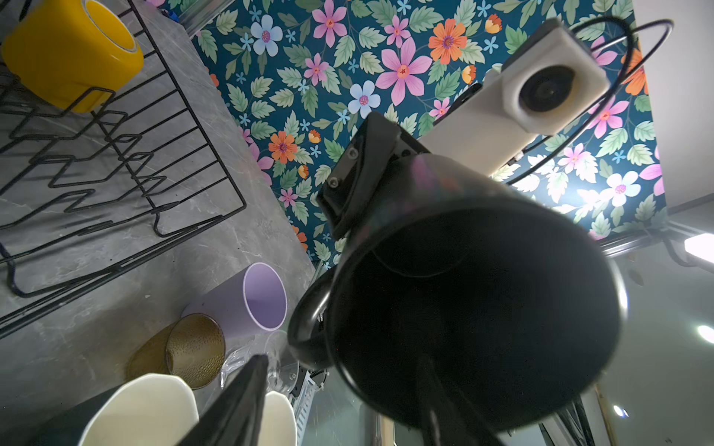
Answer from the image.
Prompt: A vertical line sweeps across the photo from left to right. Which does it reach last, the yellow mug or the lilac tumbler?
Response: The lilac tumbler

Prompt: Cropping in from just one edge, from which edge, bottom or top, would the yellow mug survive longer than the lilac tumbler?
Response: Bottom

Prompt: Suppose a bug flipped the camera feed horizontally. Would the lilac tumbler then show up to the right or left of the yellow mug?
Response: Left

